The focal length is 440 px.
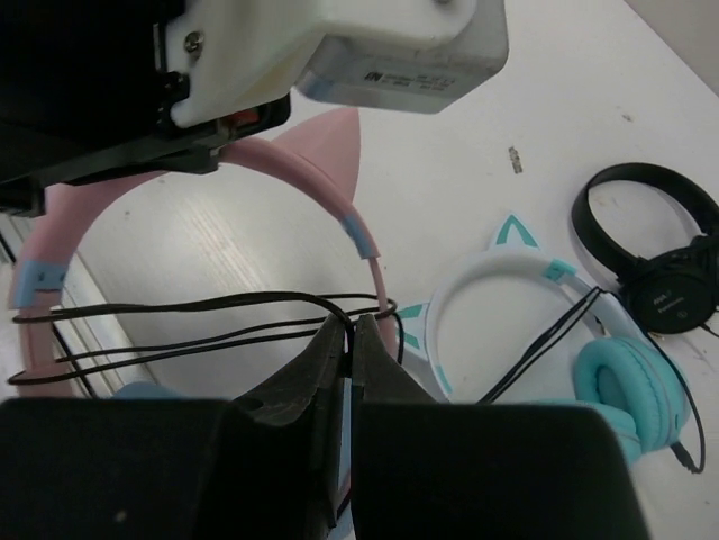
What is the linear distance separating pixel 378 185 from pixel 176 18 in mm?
318

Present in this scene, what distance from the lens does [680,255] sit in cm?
37.5

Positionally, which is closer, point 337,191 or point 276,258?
point 337,191

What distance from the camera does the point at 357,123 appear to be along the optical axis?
0.743 feet

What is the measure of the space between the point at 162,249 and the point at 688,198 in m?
0.510

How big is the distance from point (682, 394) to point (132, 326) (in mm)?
406

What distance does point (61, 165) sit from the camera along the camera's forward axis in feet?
0.374

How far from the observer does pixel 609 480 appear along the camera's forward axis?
0.098ft

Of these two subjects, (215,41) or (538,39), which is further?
(538,39)

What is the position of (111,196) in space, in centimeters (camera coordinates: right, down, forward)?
(-12.7, -3.5, 21.6)

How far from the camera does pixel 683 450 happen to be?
0.310 m

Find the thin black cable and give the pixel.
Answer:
(203, 307)

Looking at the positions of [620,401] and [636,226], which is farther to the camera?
[636,226]

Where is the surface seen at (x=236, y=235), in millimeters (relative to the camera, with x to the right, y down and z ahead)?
(-111, -26, 368)

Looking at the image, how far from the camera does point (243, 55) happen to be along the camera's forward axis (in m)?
0.085

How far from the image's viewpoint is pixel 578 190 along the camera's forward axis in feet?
1.484

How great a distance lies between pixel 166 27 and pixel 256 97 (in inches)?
1.13

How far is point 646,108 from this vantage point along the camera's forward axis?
511 millimetres
